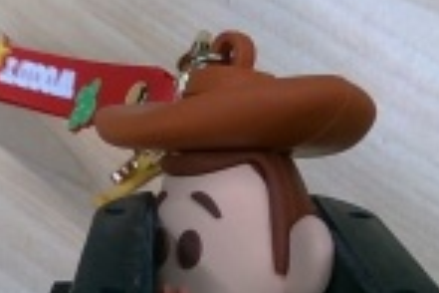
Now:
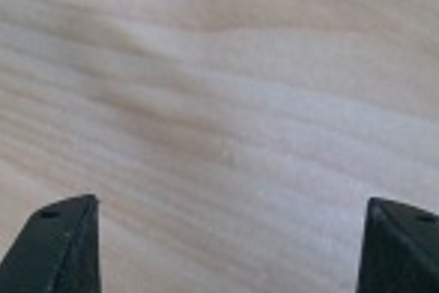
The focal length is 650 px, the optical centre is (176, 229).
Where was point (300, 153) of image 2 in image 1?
[280, 3]
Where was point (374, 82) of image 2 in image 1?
out of view
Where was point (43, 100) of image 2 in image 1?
out of view
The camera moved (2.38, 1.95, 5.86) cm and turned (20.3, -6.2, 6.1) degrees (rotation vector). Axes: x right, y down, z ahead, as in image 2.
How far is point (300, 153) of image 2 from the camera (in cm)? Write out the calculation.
Same point in image 1: (280, 3)
Lens distortion: small
Corrected for the turn = (280, 3) rotated by (-20.3, 6.2, -6.1) degrees = (334, 227)
Parallax in y = 227 - 153 = 74 px
Pixels from centre = 227 - 229 = -2 px
Depth = (focal length * move down - pixels from centre * move ahead) / parallax = (650 * 1.95 - (-2) * 5.86) / 74 = (1267.5 - (-11.72)) / 74 = 1279.22 / 74 = 17.3 cm
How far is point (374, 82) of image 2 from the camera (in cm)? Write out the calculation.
Same point in image 1: out of view, so can't triangulate
Depth: about 18.1 cm
